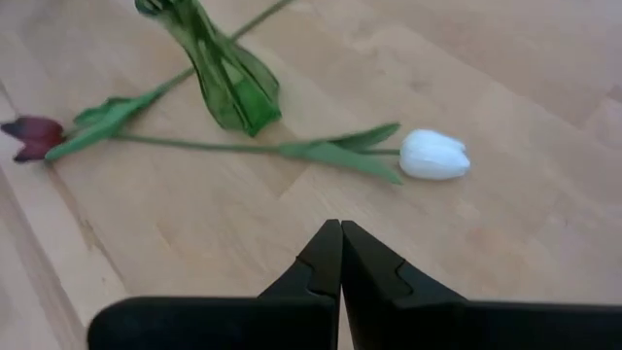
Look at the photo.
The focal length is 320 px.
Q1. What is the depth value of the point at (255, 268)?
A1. 24.0 centimetres

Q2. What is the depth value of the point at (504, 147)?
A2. 23.0 centimetres

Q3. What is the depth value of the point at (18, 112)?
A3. 35.0 centimetres

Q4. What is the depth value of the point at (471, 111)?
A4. 24.4 centimetres

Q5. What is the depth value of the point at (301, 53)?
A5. 29.4 centimetres

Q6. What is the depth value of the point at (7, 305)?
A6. 27.6 centimetres

